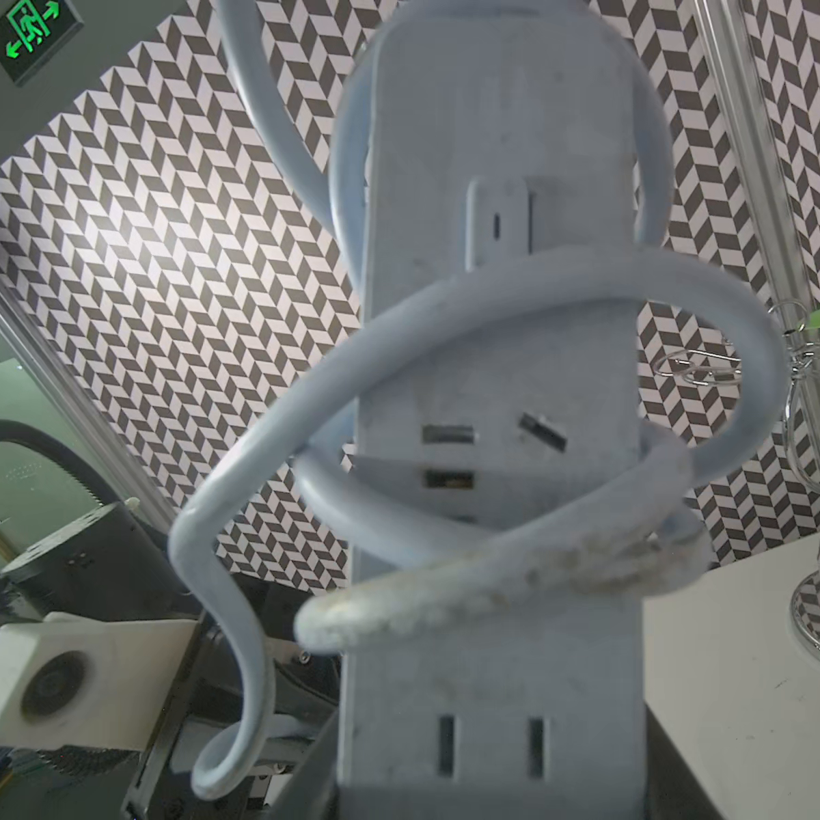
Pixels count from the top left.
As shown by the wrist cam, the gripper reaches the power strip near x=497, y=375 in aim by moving up.
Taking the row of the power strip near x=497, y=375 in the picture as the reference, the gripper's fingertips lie below it.
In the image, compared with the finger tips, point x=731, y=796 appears lower.
